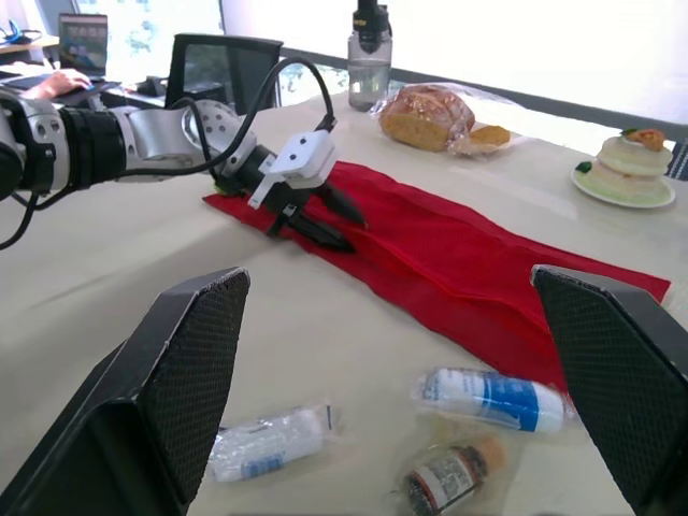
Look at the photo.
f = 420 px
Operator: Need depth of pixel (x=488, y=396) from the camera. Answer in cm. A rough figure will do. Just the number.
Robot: 27
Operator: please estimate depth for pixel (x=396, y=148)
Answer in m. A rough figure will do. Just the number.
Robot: 0.66
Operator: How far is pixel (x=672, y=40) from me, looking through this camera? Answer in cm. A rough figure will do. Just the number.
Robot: 65
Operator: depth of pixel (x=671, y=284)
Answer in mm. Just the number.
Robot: 376
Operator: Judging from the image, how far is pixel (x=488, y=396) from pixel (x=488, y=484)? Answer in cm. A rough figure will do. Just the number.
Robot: 5
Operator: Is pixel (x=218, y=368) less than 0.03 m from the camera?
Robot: No
